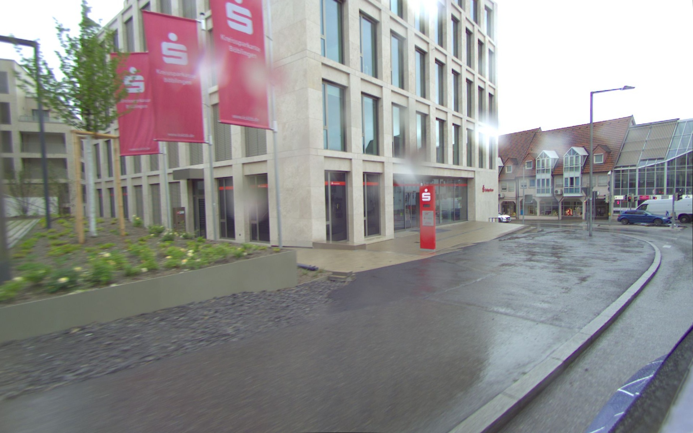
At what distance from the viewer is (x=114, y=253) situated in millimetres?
5715

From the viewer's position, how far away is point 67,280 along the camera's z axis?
161 inches

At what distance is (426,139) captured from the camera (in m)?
23.0

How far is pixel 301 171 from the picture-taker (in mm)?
14769

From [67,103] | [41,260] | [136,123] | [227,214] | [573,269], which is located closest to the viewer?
[41,260]

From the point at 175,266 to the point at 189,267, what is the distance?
200 mm

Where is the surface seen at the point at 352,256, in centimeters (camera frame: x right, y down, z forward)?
(33, 135, 1134)

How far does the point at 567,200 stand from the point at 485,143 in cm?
2985

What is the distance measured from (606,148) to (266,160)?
4898cm

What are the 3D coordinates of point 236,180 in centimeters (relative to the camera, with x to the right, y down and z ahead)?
(-522, -152, 1771)

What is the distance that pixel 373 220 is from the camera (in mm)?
18574

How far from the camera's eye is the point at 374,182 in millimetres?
18498

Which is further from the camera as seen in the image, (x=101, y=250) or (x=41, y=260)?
(x=101, y=250)

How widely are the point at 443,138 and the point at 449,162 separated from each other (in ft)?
5.57

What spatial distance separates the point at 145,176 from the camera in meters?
24.3

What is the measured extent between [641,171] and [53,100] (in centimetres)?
5572

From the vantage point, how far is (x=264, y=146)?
16553mm

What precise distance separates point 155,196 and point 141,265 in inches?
859

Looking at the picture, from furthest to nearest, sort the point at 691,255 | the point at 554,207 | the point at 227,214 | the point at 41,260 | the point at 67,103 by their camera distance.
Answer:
1. the point at 554,207
2. the point at 227,214
3. the point at 691,255
4. the point at 67,103
5. the point at 41,260

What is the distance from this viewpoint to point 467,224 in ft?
85.8

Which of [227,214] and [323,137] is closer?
[323,137]

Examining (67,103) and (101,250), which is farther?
(67,103)

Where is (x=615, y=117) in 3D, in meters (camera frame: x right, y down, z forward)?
(37.76, -12.58, 49.48)
